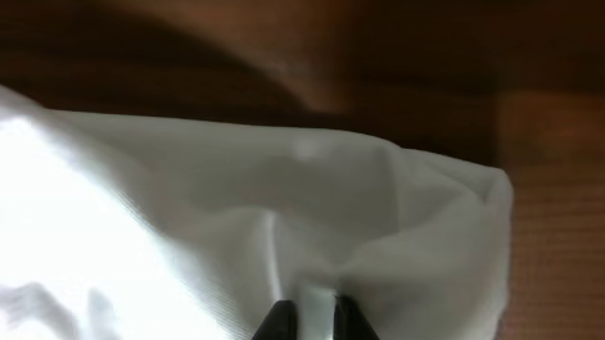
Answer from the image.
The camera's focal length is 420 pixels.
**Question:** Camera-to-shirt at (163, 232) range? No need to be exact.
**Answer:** Around 144 mm.

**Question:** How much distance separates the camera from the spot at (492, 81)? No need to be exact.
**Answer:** Around 120 mm.

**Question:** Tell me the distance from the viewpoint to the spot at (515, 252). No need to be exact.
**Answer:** Around 131 mm.

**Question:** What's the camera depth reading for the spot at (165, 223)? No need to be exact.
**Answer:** Around 144 mm.

